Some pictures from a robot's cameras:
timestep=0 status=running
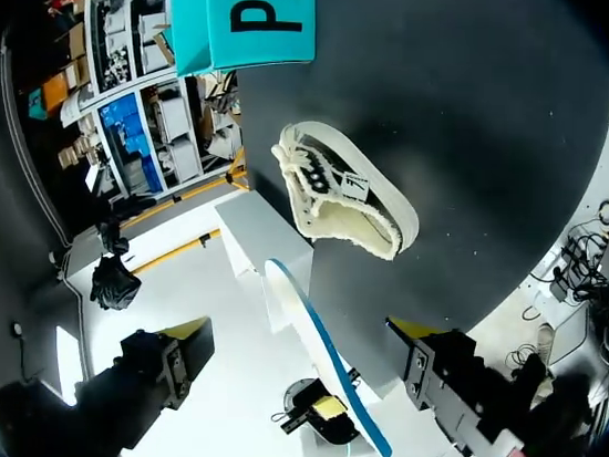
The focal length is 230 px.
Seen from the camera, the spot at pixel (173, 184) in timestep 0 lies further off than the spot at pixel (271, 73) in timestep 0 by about 178.8 centimetres.
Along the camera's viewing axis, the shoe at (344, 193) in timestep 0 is 26.8 centimetres out.
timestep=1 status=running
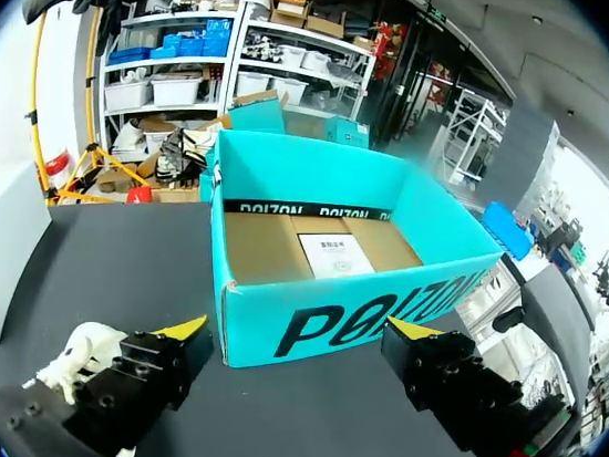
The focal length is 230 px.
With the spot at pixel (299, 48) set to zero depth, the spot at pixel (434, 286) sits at -132.4 centimetres.
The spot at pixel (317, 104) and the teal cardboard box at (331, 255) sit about 198.1 centimetres from each other.
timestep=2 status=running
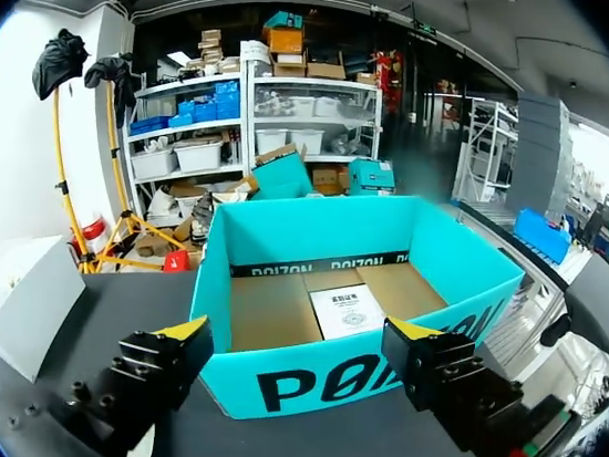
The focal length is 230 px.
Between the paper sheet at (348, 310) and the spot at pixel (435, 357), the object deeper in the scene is the paper sheet at (348, 310).
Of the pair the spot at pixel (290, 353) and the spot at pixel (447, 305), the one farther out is the spot at pixel (447, 305).
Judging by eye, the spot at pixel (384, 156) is 219.3 centimetres from the camera.
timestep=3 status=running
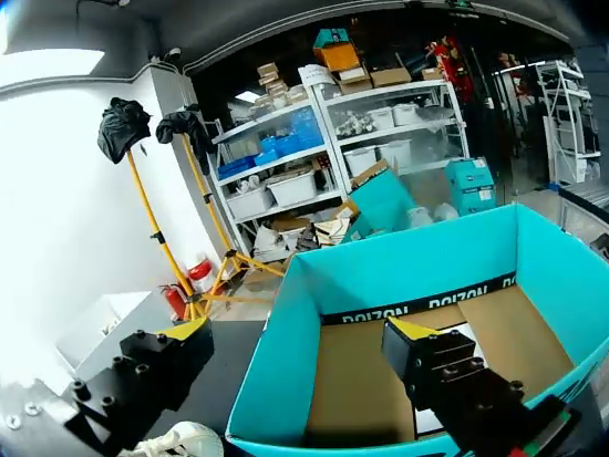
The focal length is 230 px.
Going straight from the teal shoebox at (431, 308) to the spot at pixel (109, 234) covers 197.3 centimetres.
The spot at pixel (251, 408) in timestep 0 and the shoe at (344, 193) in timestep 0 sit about 155.8 centimetres from each other.
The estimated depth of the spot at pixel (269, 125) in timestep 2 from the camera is 191.4 centimetres.
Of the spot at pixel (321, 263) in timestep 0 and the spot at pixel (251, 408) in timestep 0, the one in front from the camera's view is the spot at pixel (321, 263) in timestep 0.
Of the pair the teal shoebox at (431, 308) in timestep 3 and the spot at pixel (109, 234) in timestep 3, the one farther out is the spot at pixel (109, 234) in timestep 3.
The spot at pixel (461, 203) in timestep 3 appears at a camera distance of 150.8 centimetres.
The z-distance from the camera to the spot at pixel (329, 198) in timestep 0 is 26.0 centimetres.
